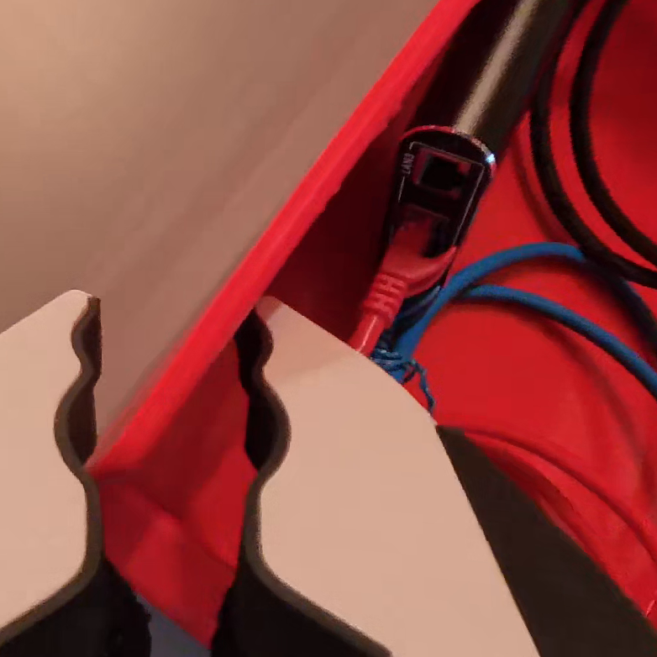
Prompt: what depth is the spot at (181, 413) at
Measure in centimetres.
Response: around 18.4 cm

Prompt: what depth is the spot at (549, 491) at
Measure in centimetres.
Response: around 23.7 cm

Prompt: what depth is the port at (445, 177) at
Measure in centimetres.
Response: around 15.7 cm

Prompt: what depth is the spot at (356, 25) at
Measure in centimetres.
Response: around 23.8 cm

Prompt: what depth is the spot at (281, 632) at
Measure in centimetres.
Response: around 7.1 cm

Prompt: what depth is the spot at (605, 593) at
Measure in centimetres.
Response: around 7.9 cm

